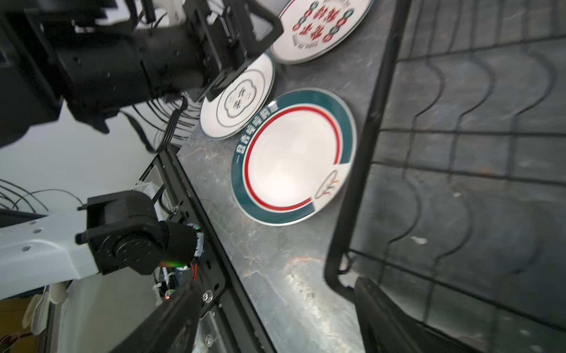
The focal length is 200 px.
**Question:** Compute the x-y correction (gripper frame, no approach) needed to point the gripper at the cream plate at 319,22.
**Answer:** 7.6 cm to the right, 16.4 cm up.

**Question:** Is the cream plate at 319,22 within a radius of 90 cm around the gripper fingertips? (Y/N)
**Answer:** Y.

